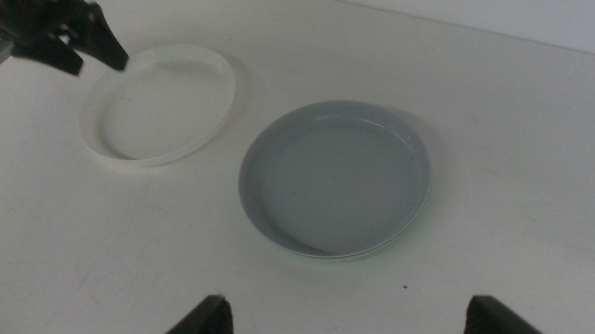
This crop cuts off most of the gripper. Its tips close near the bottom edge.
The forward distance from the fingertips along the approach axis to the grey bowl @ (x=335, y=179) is 36.4 centimetres.
